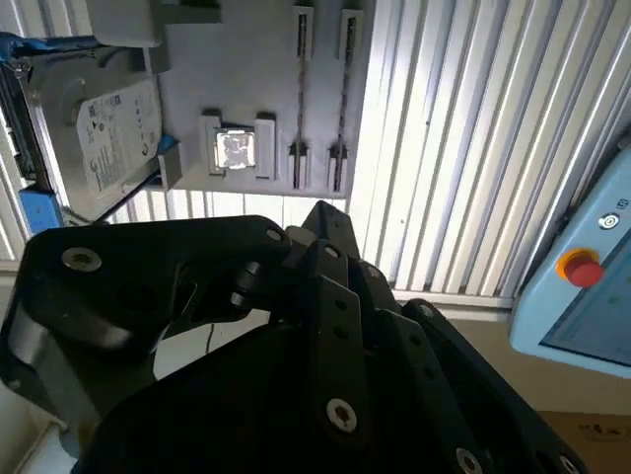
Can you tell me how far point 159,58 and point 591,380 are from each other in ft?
1.98

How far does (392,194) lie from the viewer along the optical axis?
376 mm

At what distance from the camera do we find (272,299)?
115mm

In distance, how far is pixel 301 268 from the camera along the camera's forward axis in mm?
114

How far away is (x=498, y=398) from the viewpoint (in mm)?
88

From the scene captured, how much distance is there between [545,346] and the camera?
1.408 feet

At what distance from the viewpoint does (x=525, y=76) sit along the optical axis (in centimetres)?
32.0

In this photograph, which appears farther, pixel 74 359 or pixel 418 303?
pixel 418 303

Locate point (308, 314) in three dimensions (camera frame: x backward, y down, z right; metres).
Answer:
(-0.086, 0.017, -0.001)

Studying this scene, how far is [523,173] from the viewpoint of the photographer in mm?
363

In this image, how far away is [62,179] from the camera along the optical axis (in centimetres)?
21.6

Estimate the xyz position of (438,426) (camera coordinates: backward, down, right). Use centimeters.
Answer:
(-6.8, 3.3, 2.2)

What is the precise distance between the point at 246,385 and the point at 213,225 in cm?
4.8

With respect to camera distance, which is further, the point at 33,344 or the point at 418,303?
the point at 418,303

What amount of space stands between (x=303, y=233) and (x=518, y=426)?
0.268 ft

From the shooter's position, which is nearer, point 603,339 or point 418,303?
point 418,303

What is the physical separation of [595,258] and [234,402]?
40.1 cm

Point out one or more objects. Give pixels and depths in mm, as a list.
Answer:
- hard drive [100, 138]: 247 mm
- ram [300, 98]: 325 mm
- gray fixture [247, 60]: 313 mm
- slatted table [444, 149]: 353 mm
